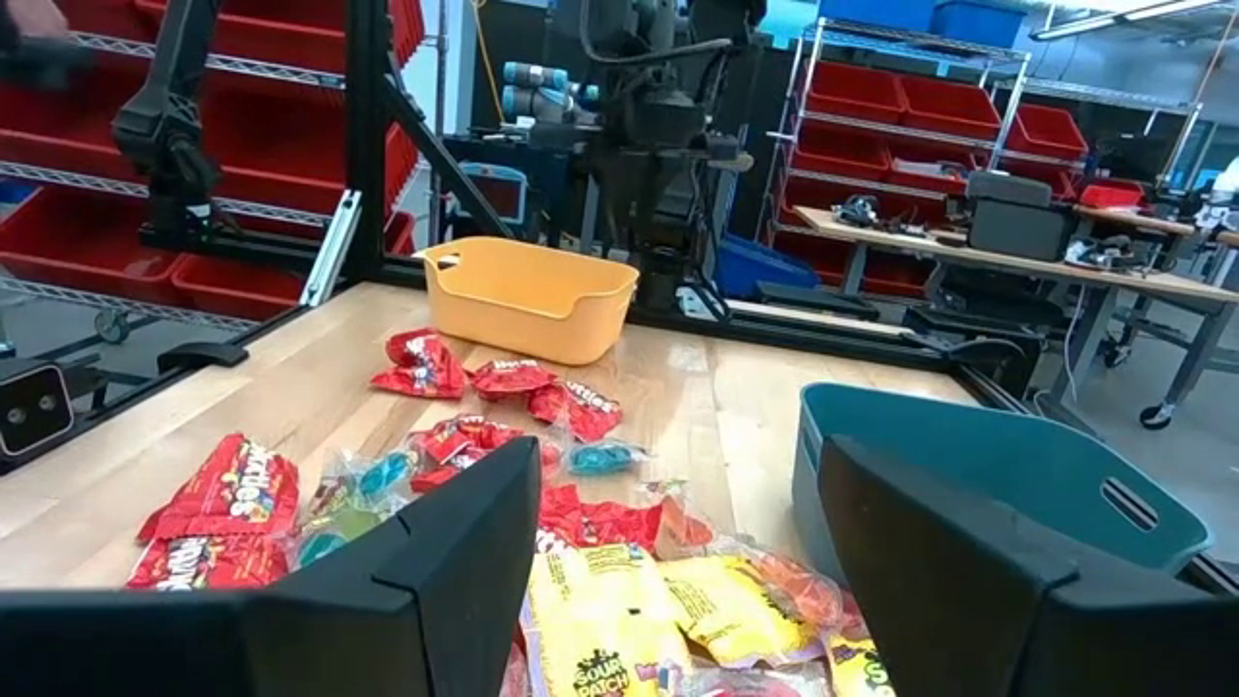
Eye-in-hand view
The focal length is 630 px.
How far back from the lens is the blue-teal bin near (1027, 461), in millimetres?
441

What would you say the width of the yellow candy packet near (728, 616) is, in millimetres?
70

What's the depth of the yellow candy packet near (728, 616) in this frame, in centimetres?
30.8

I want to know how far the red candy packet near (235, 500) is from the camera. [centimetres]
32.7

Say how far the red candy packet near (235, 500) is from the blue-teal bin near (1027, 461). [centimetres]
50.4

